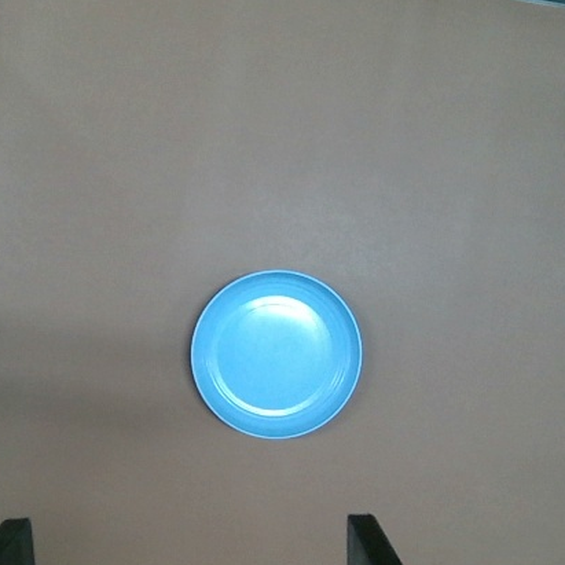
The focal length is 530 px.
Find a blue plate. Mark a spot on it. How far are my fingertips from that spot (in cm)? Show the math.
Where the fingertips would meet: pixel (192, 523), depth: about 16.4 cm
Blue plate: pixel (277, 355), depth: about 63.1 cm
Ahead = object depth - fingertip depth = 63.1 - 16.4 = 46.7 cm
Right of the fingertips: about 7.0 cm
Down from the fingertips: about -2.9 cm
Distance = sqrt(ahead^2 + right^2 + down^2) = sqrt(46.7^2 + 7.0^2 + (-2.9)^2) = 47.3 cm
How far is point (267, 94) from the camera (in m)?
0.61
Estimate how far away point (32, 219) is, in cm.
62.1
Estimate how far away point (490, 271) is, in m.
0.63
